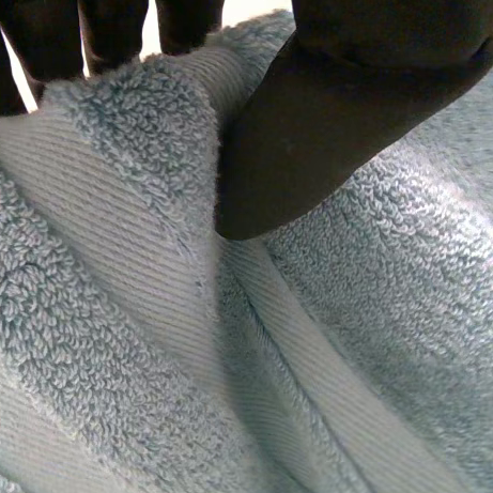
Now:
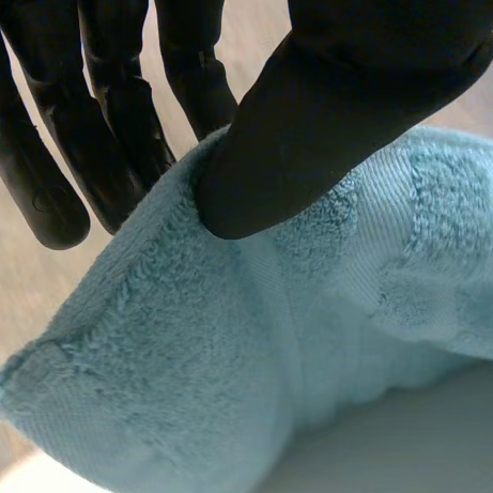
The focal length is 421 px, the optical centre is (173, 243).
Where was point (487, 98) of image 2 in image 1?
out of view
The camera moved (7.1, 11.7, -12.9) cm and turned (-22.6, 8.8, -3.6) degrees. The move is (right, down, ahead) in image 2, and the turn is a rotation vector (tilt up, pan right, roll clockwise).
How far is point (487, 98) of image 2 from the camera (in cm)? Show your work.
In image 1: out of view, so can't triangulate
Depth by eye ≈ 89.2 cm
